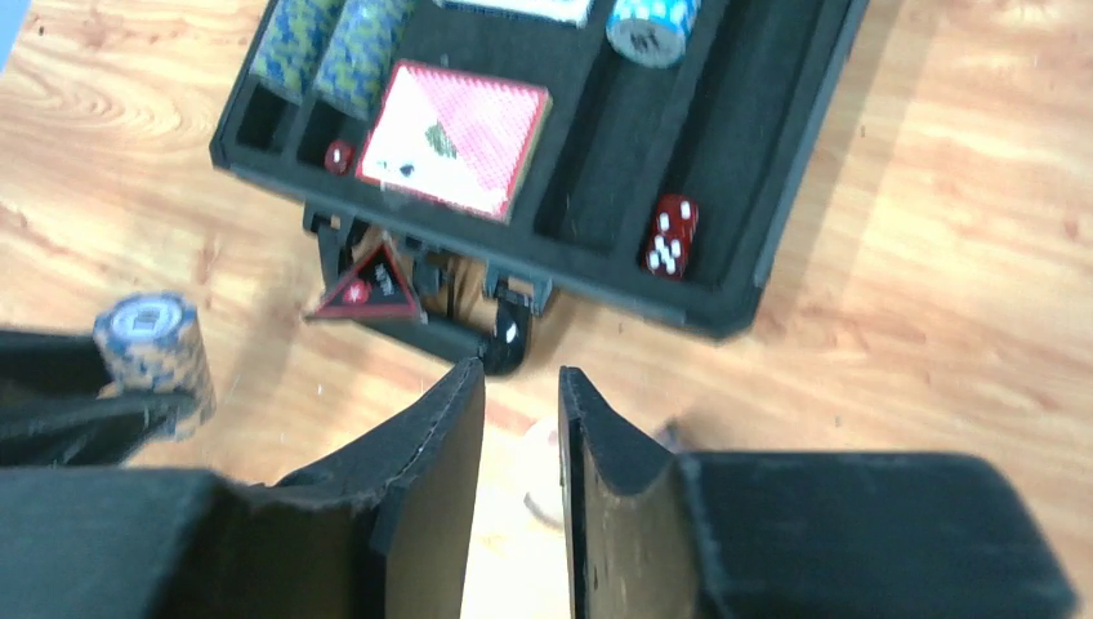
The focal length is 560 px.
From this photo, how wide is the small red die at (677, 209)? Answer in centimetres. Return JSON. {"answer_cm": 1.9}
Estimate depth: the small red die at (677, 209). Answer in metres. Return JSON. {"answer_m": 0.252}
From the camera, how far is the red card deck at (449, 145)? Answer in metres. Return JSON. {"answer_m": 0.277}
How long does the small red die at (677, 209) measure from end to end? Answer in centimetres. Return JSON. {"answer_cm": 3.7}
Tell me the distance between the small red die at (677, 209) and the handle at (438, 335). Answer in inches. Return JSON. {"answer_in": 5.6}
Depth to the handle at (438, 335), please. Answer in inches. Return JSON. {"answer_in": 11.9}
